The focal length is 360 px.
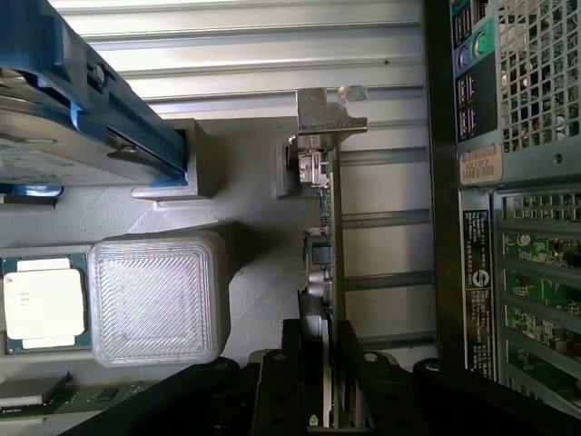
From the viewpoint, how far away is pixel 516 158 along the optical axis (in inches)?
6.31

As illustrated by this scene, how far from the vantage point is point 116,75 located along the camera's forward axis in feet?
0.334

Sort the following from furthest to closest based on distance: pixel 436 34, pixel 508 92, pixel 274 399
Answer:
pixel 436 34 → pixel 508 92 → pixel 274 399

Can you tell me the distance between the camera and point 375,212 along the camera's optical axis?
0.742ft

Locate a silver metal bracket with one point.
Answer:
(330, 109)

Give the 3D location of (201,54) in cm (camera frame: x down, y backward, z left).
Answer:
(-10.4, -22.1, 5.5)

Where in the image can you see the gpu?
[329, 227]

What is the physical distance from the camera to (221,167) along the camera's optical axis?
0.214 m

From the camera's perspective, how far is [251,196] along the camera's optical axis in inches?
8.46

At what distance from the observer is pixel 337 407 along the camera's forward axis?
130mm

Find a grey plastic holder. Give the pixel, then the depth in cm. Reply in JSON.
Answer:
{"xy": [263, 272], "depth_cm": 21.5}

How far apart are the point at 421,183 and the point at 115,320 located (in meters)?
0.199

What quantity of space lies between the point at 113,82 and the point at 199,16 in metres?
0.151

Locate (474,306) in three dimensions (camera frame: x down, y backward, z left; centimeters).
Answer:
(5.0, -21.2, -11.0)

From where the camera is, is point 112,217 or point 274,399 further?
point 112,217

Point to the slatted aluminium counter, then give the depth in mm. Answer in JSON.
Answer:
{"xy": [254, 54], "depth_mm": 223}

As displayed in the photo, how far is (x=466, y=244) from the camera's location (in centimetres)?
21.1

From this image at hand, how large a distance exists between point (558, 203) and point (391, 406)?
141 millimetres

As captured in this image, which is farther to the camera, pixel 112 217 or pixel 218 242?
pixel 112 217

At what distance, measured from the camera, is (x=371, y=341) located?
0.738 feet

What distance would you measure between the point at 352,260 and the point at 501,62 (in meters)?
0.131
